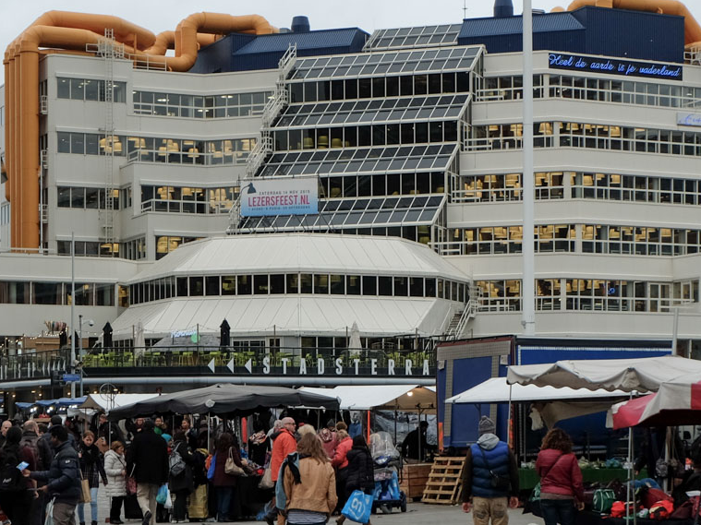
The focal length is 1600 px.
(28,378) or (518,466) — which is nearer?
(518,466)

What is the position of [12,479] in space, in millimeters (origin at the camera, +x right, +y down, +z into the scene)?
(-3933, 2527, 18833)

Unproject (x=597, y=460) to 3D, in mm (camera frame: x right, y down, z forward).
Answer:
(4592, 3698, 29794)

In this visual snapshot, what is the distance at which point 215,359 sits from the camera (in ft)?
207

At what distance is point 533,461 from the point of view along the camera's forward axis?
29.3 metres

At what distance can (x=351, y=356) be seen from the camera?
65.0m

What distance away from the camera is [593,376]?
1971cm

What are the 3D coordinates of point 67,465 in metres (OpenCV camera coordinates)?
(-3.13, 2.25, 17.88)

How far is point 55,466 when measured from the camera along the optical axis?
17.9 m

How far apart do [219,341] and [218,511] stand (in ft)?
136

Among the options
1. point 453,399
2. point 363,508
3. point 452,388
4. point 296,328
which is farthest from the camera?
point 296,328

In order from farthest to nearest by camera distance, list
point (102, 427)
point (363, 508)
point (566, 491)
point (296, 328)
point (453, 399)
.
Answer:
point (296, 328) → point (102, 427) → point (453, 399) → point (363, 508) → point (566, 491)

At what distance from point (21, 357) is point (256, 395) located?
47464 millimetres

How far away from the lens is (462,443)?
33547 mm

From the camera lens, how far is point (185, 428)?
101ft

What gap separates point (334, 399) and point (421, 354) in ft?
97.6

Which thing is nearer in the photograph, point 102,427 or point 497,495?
point 497,495

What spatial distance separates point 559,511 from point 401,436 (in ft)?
75.5

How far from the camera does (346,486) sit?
84.8ft

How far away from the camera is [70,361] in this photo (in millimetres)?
67768

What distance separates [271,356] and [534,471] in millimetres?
37530

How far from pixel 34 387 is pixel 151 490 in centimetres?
4940
